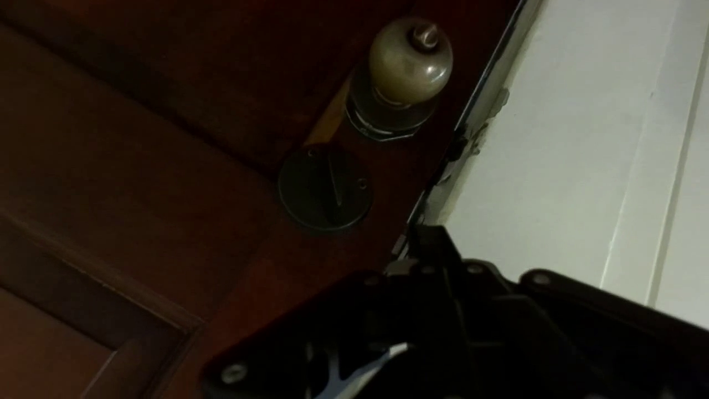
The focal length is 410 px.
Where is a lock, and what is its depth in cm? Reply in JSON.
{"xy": [316, 193], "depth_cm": 26.4}
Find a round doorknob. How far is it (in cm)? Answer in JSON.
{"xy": [410, 64], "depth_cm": 24.0}
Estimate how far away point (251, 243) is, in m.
0.25
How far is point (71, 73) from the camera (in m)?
0.27
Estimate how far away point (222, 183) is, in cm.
26.3
